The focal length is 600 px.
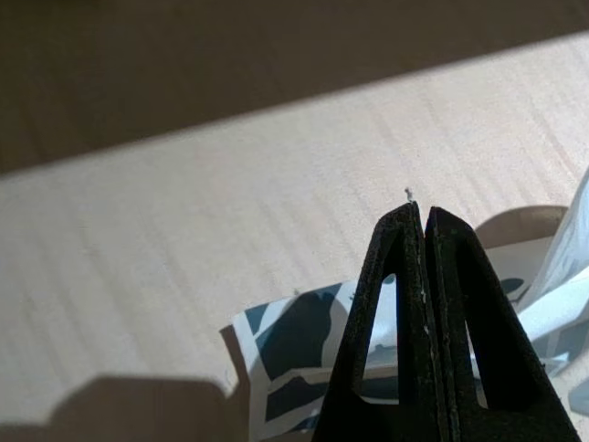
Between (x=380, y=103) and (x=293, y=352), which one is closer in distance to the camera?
(x=293, y=352)

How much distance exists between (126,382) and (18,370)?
0.03 meters

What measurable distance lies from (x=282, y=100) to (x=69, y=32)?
0.08 metres

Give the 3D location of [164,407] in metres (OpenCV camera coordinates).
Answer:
(-0.040, 0.059, 0.190)

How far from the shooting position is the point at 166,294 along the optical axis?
0.20m

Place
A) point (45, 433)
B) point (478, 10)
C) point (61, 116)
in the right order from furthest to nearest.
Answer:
point (478, 10)
point (61, 116)
point (45, 433)

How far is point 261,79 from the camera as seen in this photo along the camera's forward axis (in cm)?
22.9

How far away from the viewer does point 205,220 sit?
21.0cm

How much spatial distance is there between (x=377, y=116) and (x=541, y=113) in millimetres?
74

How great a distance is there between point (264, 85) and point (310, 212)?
5.2 centimetres

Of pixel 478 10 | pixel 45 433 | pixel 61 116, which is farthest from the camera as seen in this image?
pixel 478 10

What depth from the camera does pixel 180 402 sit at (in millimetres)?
192

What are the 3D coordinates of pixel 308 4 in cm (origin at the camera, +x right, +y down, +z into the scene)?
(0.6, -8.6, 24.2)

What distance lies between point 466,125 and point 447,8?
0.180 ft

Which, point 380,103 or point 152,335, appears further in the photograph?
point 380,103

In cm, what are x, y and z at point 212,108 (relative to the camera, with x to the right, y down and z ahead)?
(-2.9, -4.0, 22.2)

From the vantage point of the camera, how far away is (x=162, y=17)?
0.23 meters

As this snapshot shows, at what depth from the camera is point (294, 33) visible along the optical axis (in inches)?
9.33

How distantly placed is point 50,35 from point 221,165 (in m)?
0.07

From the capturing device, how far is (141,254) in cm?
20.3

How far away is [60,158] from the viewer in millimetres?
208

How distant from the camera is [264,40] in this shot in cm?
23.4

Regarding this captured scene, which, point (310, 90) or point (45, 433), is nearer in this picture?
point (45, 433)
